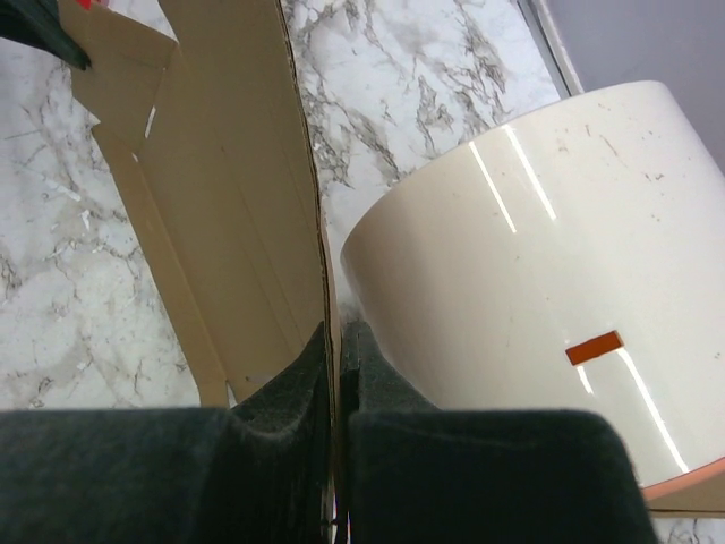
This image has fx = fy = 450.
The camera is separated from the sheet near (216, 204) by 27 cm.
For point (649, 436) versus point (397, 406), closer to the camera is point (397, 406).
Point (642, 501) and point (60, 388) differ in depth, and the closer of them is point (642, 501).
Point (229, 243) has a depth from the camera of 28 cm.
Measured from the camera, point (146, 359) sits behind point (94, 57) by 10 cm.
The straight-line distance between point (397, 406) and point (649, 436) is 15 cm.
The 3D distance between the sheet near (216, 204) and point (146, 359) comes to 18 cm.
